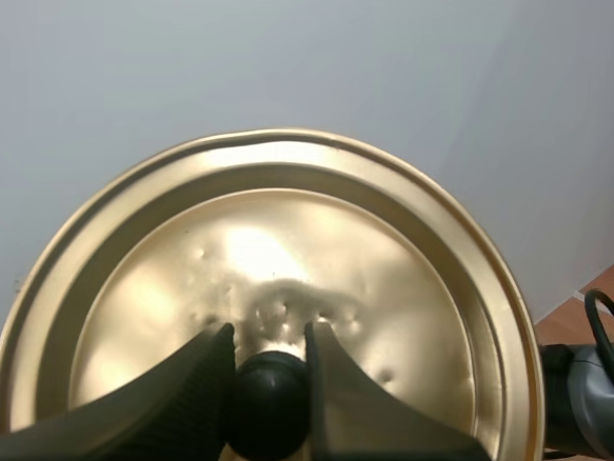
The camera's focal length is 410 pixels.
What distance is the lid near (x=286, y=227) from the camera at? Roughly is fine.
The depth is 6 in.

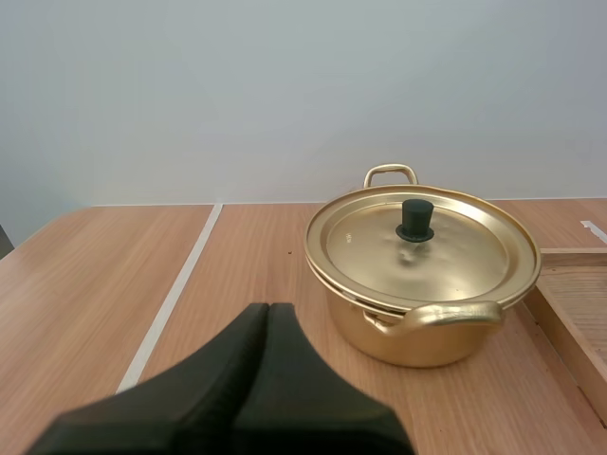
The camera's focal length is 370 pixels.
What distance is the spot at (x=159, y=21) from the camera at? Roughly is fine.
The depth is 15 in.

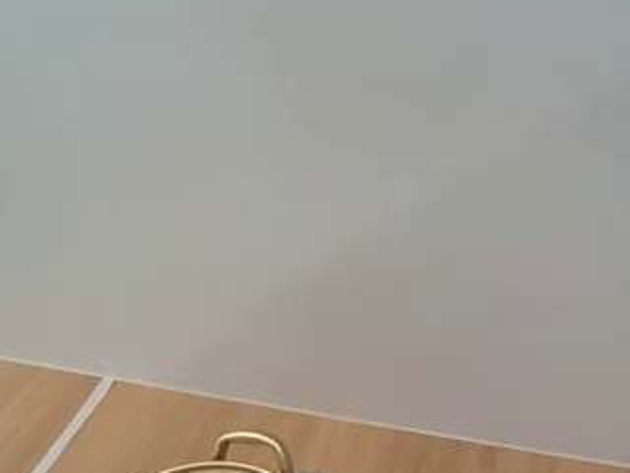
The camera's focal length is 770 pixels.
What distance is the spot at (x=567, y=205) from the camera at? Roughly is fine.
The depth is 16 in.

